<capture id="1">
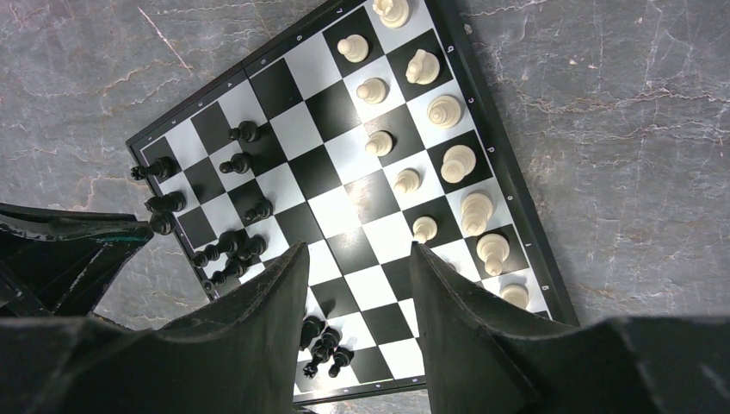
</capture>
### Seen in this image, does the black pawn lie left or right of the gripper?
left

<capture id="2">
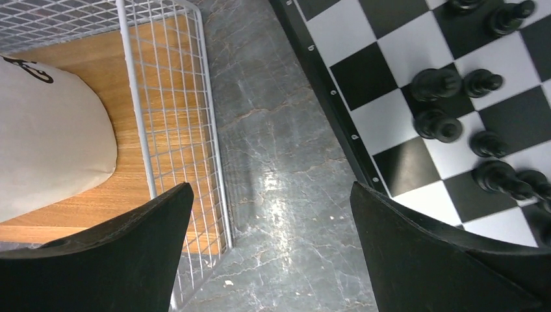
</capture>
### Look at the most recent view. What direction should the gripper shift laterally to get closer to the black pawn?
right

